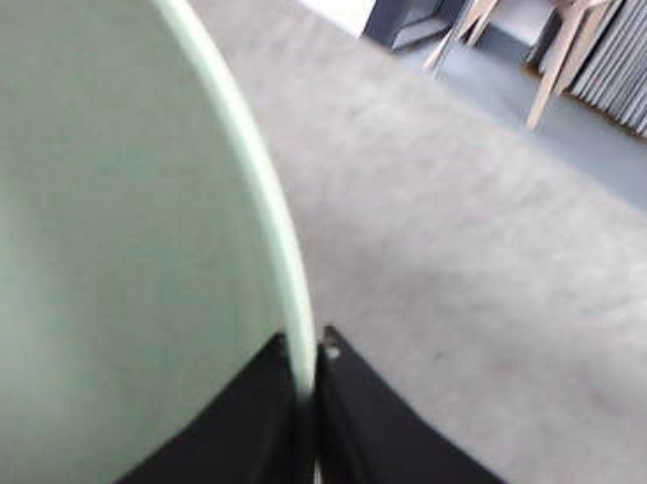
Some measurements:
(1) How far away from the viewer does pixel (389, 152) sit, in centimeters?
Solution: 68.0 centimeters.
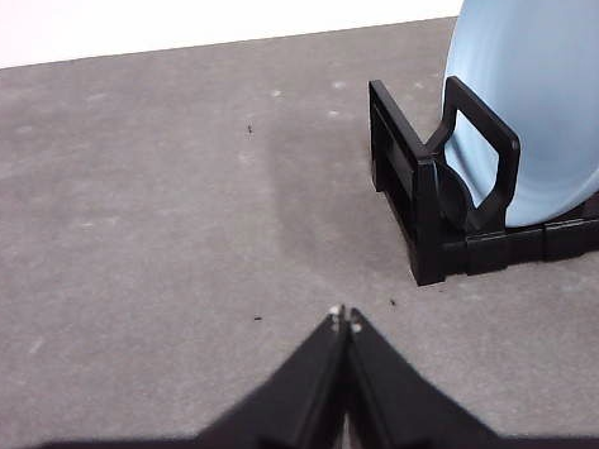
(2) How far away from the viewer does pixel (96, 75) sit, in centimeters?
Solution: 67.4 centimeters.
